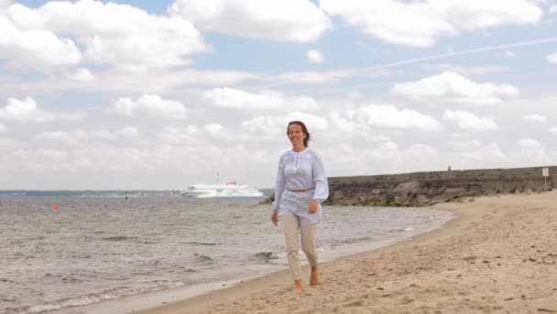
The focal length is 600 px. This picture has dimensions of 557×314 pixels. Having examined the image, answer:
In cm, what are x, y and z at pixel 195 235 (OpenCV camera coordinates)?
(-343, 324, 2466)

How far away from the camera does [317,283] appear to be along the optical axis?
7.89m

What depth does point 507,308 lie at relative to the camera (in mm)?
5043

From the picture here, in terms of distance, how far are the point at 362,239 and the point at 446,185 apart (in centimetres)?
3816

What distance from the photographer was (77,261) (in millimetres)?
15922

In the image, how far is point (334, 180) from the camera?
71.9m

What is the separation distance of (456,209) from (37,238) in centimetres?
2720

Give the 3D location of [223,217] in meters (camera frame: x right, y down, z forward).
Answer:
(-4.12, 4.46, 44.31)

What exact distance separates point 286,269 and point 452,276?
614 cm

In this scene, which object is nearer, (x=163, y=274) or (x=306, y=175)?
(x=306, y=175)

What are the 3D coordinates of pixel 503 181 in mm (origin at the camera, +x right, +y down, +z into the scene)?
(18983, 2049, 50281)

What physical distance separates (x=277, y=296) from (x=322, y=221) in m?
24.6

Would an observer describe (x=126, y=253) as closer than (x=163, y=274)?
No

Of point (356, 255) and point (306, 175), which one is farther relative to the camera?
point (356, 255)

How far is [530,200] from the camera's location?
3653cm

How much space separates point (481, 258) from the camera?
27.0 feet

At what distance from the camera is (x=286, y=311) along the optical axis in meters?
6.16

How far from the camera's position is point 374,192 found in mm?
63312

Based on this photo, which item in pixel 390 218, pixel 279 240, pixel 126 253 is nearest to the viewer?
pixel 126 253

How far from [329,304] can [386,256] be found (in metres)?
6.08

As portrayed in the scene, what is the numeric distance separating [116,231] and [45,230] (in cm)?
500

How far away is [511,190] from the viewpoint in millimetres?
48719

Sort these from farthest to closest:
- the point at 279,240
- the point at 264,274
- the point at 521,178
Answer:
the point at 521,178 > the point at 279,240 > the point at 264,274
